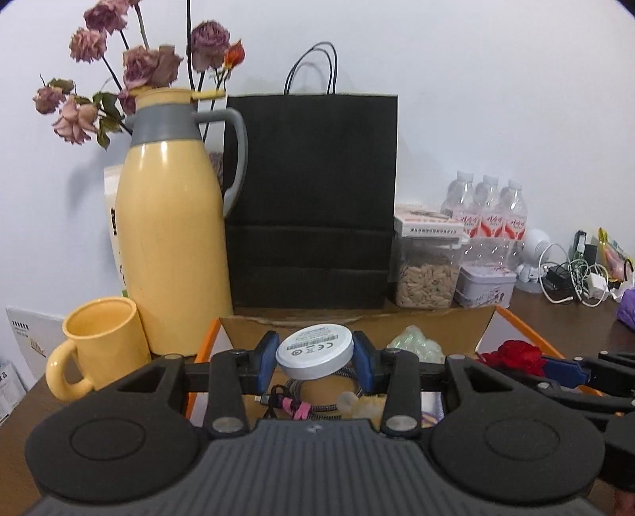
Tell me if the puck at (314, 349) is beyond 0.3 m from the camera.
(a) Yes
(b) No
(b)

Depth-wise, the tall yellow thermos jug at (171, 246) or the black paper bag at (314, 199): which comes first?
(a) the tall yellow thermos jug
(b) the black paper bag
(a)

Give me the difference in range between pixel (453, 286) and pixel (213, 230), the first being farther.
(a) 0.119 m
(b) 0.461 m
(c) 0.906 m
(d) 0.234 m
(a)

Tell me: pixel (169, 220) or pixel (544, 286), which is nearer the camera?
(a) pixel (544, 286)
(b) pixel (169, 220)
(b)

Which one is less deep in the scene, pixel (308, 509) or pixel (497, 214)?
(a) pixel (308, 509)
(b) pixel (497, 214)
(a)

Please determine how far apart the tall yellow thermos jug at (171, 246) and the black paper bag at (314, 199) are.
(a) 0.215 m
(b) 0.105 m
(a)

How far is pixel (308, 509) from pixel (169, 220)?
(a) 0.145 m
(b) 0.299 m
(b)

distance camera pixel (486, 37)
(a) 1.940 m
(b) 0.884 m
(c) 0.403 m
(c)

